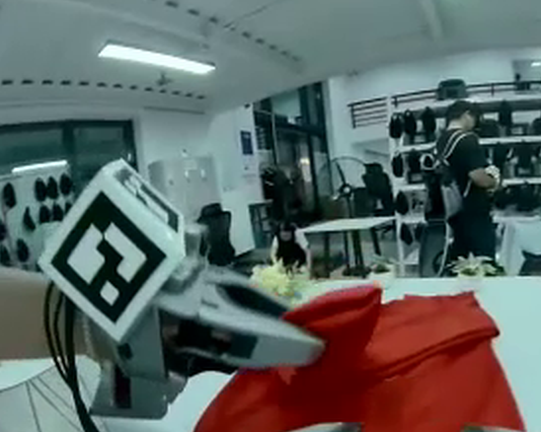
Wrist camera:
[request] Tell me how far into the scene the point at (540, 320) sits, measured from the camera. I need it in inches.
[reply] 13.3in
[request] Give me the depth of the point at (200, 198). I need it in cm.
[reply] 472.4cm
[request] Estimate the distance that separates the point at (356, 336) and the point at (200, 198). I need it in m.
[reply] 4.652m
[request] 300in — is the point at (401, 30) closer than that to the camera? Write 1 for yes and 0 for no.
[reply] 1
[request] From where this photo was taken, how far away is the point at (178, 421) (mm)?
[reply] 382mm
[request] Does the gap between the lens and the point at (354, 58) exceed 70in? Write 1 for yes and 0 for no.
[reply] 1
